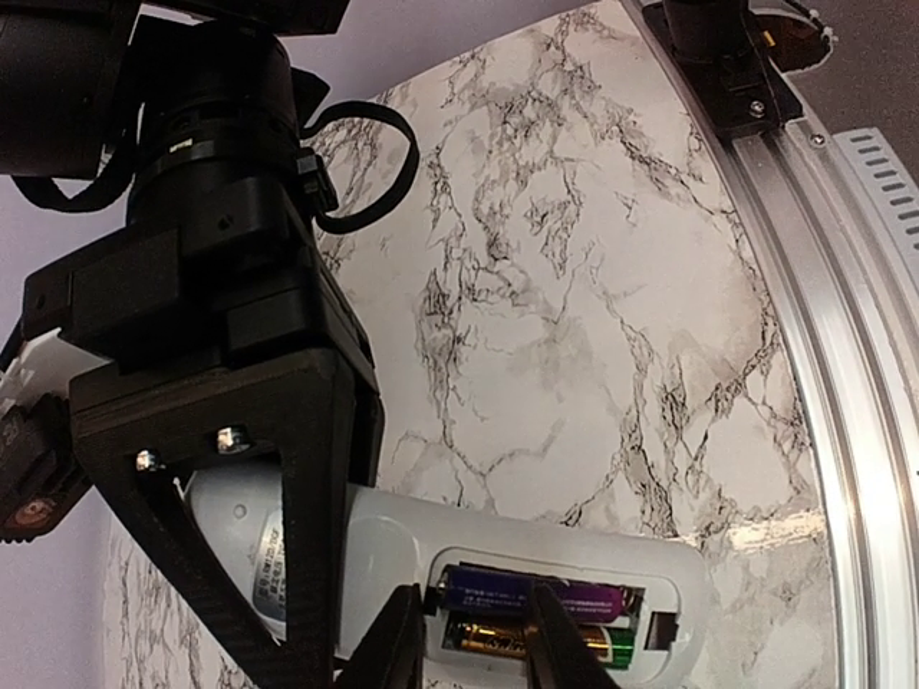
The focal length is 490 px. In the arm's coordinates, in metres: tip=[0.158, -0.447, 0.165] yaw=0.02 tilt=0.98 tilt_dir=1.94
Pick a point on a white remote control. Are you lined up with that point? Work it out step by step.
White remote control: at (376, 553)
Spot straight below the gripper: (483, 605)
Offset right in the image ≈ -0.021 m
Offset up in the image ≈ 0.011 m
Image right, in the arm's axes = (cos(yaw), sin(yaw)) = (cos(0.02), sin(0.02)) = (1.000, 0.020)
Image up, in the arm's axes = (-sin(yaw), cos(yaw)) = (-0.020, 1.000)
Move = offset right · image right + offset up · image up = -0.021 · (1.000, 0.020) + 0.011 · (-0.020, 1.000) = (-0.021, 0.011) m
Goal = tip + move = (0.158, -0.447) + (-0.021, 0.011) = (0.137, -0.436) m
Distance to move = √((-0.021)² + 0.011²) = 0.024 m
Lined up (within 0.02 m)? 0.024 ≥ 0.02, so no
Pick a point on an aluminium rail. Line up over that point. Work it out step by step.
Aluminium rail: at (819, 330)
Spot straight below the gripper: (483, 605)
Offset right in the image ≈ 0.128 m
Offset up in the image ≈ 0.109 m
Image right, in the arm's axes = (cos(yaw), sin(yaw)) = (cos(0.02), sin(0.02)) = (1.000, 0.020)
Image up, in the arm's axes = (-sin(yaw), cos(yaw)) = (-0.020, 1.000)
Move = offset right · image right + offset up · image up = 0.128 · (1.000, 0.020) + 0.109 · (-0.020, 1.000) = (0.126, 0.112) m
Goal = tip + move = (0.158, -0.447) + (0.126, 0.112) = (0.284, -0.335) m
Distance to move = √(0.126² + 0.112²) = 0.169 m
Already lined up (within 0.02 m)? 0.169 ≥ 0.02, so no
